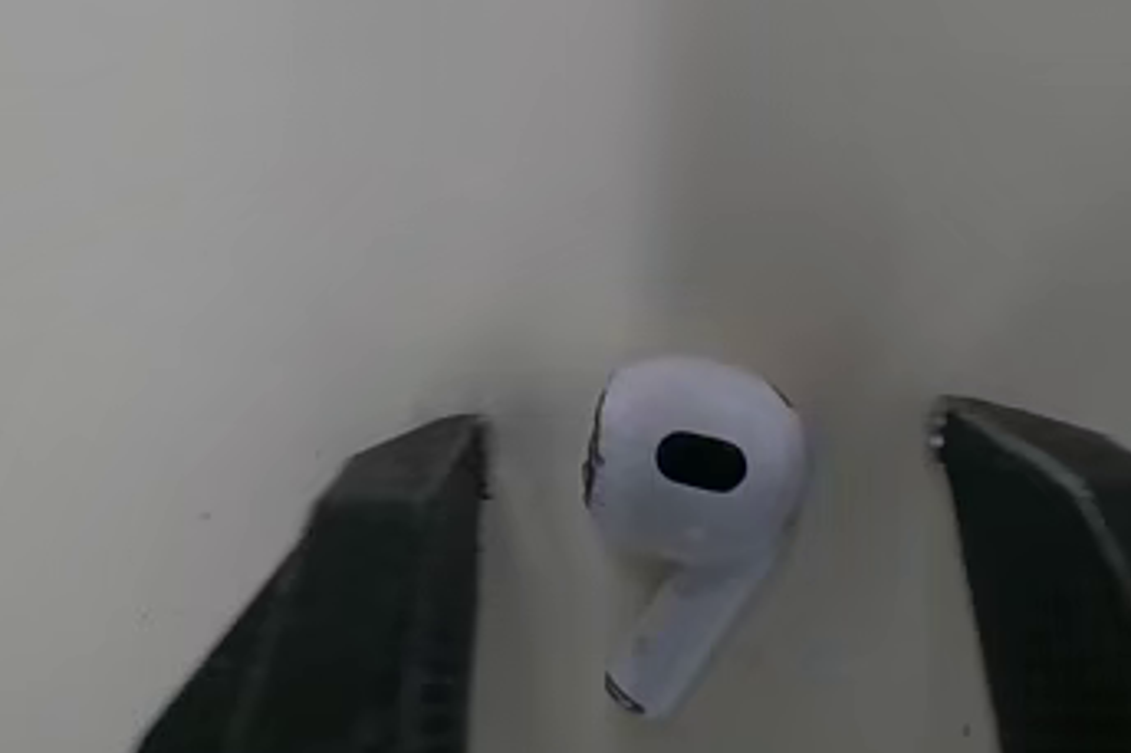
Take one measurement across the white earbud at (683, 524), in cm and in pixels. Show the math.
Real span ≈ 2.9 cm
Endpoints: (642, 710), (719, 364)
Span in pixels = sqrt((719 - 642)^2 + (710 - 364)^2) = 354 px
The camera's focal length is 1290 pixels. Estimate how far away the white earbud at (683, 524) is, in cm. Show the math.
Distance from the camera = focal length * real span / span in pixels = 1290 * 2.9 / 354 = 10.6 cm
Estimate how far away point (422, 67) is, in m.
0.096
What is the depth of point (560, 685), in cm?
10.6
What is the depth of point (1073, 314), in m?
0.100
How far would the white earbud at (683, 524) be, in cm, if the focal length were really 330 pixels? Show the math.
Distance from the camera = focal length * real span / span in pixels = 330 * 2.9 / 354 = 2.7 cm
